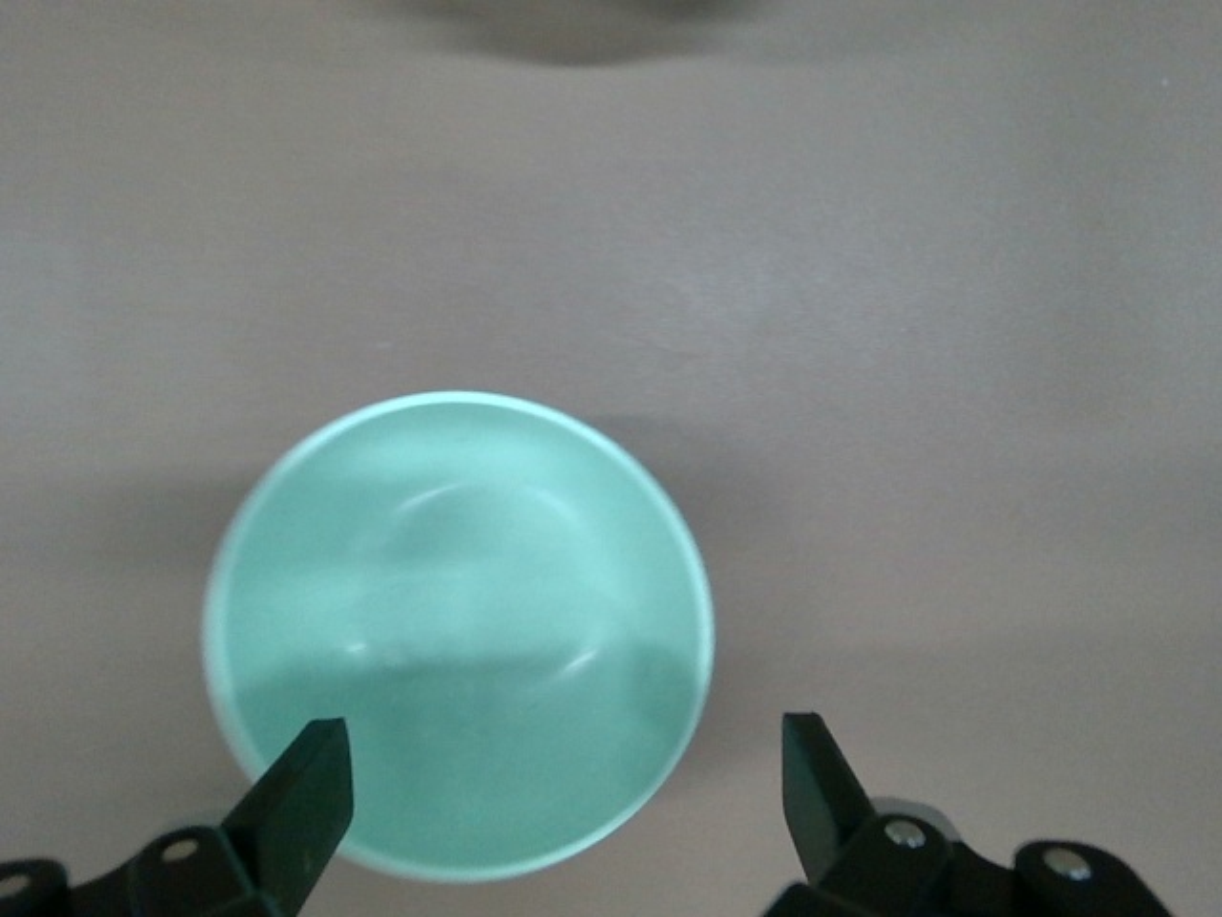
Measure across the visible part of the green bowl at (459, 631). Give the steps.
Real size: about 13.7 cm
Edge pixels: (270, 474), (654, 796)
Apparent size = sqrt((654 - 270)^2 + (796 - 474)^2) = 501 px
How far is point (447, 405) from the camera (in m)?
0.20
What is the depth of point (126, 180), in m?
0.23
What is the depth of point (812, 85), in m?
0.23
